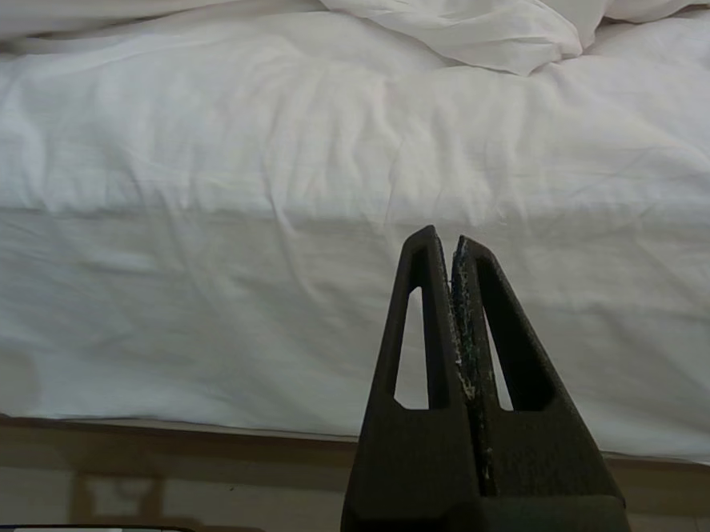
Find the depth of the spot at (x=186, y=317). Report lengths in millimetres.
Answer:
398
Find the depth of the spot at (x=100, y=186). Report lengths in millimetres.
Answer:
366
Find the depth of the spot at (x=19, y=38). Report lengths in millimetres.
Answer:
409
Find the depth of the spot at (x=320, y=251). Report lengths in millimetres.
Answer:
339
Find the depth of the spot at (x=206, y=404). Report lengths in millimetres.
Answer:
449
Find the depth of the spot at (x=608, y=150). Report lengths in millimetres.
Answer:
296
